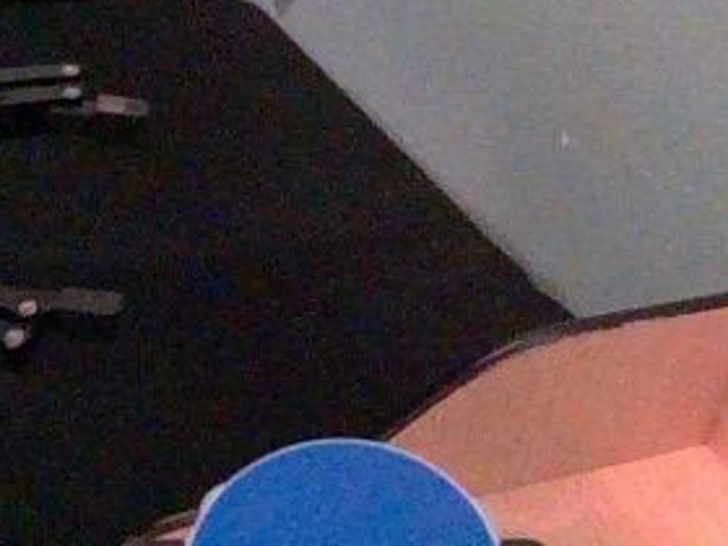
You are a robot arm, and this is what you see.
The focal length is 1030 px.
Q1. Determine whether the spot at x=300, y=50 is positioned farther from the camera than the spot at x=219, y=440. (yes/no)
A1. yes

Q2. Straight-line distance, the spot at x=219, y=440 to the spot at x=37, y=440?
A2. 72 millimeters

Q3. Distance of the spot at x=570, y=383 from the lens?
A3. 278 millimeters

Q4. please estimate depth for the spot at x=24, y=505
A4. 373 millimeters

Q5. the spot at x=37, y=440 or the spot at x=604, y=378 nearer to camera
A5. the spot at x=604, y=378

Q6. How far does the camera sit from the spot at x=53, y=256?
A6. 502 millimeters

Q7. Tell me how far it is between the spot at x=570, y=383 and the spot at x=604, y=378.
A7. 11 millimeters

